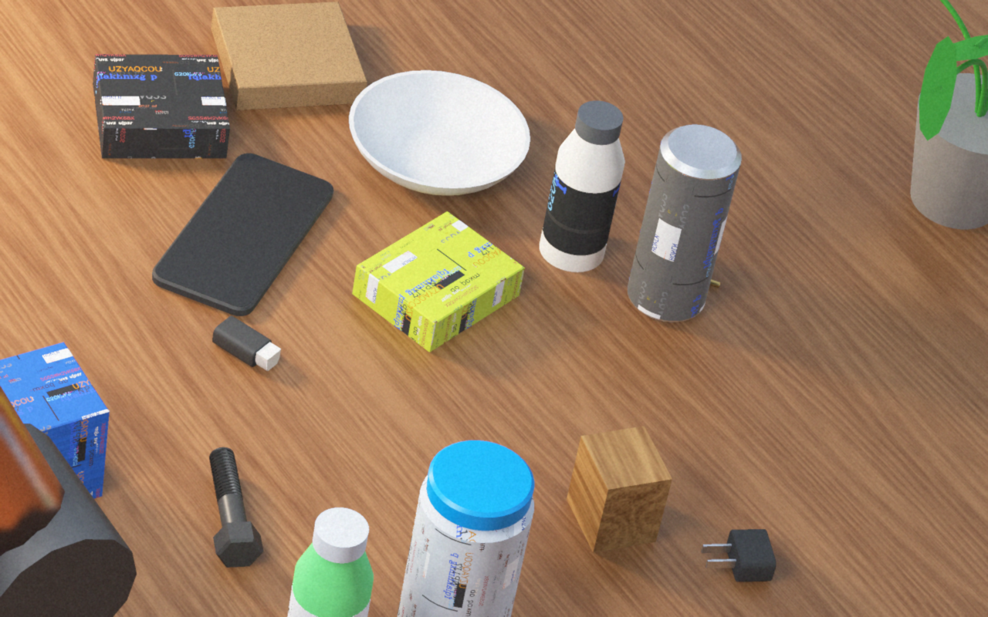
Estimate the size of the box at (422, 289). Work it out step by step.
Real span ≈ 9.2 cm
Opposite edges: (382, 316), (493, 245)
Span in the image = √((493 - 382)² + (316 - 245)²) = 132 px
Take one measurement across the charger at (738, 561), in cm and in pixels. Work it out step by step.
Real span ≈ 3.3 cm
Opposite edges: (737, 530), (739, 581)
Span in the image = √((739 - 737)² + (581 - 530)²) = 51 px
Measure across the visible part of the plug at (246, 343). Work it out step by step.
Real span ≈ 4.5 cm
Opposite edges: (218, 326), (276, 362)
Span in the image = √((276 - 218)² + (362 - 326)²) = 68 px
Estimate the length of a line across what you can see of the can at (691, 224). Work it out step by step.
Real span ≈ 5.2 cm
Opposite edges: (645, 214), (723, 232)
Span in the image = √((723 - 645)² + (232 - 214)²) = 80 px
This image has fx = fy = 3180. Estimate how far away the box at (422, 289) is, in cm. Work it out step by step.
Distance from the camera = focal length × real span / span in the image = 3180 × 9.2 / 132 = 221.6 cm
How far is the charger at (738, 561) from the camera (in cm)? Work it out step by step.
Distance from the camera = focal length × real span / span in the image = 3180 × 3.3 / 51 = 205.8 cm
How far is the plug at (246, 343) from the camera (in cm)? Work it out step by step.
Distance from the camera = focal length × real span / span in the image = 3180 × 4.5 / 68 = 210.4 cm
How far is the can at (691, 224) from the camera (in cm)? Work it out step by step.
Distance from the camera = focal length × real span / span in the image = 3180 × 5.2 / 80 = 206.7 cm
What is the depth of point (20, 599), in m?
1.627
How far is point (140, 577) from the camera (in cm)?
188.6
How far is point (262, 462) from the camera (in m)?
1.970
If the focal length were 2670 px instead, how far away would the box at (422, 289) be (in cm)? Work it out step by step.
Distance from the camera = focal length × real span / span in the image = 2670 × 9.2 / 132 = 186.1 cm
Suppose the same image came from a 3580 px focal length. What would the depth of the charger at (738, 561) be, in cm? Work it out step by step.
Distance from the camera = focal length × real span / span in the image = 3580 × 3.3 / 51 = 231.6 cm
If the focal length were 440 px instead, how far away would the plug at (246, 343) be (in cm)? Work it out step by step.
Distance from the camera = focal length × real span / span in the image = 440 × 4.5 / 68 = 29.1 cm
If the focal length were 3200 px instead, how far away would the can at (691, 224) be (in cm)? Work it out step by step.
Distance from the camera = focal length × real span / span in the image = 3200 × 5.2 / 80 = 208.0 cm
